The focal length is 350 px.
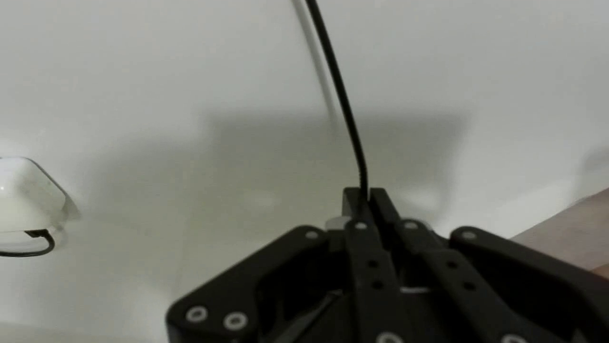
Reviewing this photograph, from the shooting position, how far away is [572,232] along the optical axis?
275mm

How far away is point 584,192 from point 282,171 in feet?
0.681

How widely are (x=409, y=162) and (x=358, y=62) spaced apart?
0.081 metres

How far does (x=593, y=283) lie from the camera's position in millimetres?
97

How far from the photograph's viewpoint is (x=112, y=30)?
156 mm

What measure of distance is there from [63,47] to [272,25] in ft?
0.323

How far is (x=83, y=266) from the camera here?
31.5 centimetres

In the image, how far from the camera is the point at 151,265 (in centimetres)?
31.6

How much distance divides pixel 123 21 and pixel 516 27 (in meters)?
0.174

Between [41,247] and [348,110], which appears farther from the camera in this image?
[41,247]

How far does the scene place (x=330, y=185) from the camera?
0.237 metres

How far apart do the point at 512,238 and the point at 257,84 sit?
237 mm

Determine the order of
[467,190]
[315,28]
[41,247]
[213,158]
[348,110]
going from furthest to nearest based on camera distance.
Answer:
[41,247], [467,190], [213,158], [348,110], [315,28]

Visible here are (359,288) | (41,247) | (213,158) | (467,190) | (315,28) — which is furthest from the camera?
(41,247)

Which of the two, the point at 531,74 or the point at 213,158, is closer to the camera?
the point at 531,74

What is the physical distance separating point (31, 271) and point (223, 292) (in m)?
0.330

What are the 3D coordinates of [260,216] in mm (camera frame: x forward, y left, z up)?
(262, 34, -32)

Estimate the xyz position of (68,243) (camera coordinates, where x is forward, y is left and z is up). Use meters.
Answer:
(0.286, 0.194, -0.058)

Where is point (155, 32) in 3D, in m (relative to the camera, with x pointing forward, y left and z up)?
(0.157, 0.067, 0.063)

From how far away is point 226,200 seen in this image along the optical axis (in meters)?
0.247

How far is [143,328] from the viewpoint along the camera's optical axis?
43.7 centimetres

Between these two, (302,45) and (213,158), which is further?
(213,158)

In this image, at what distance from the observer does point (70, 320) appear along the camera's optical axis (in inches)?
16.27
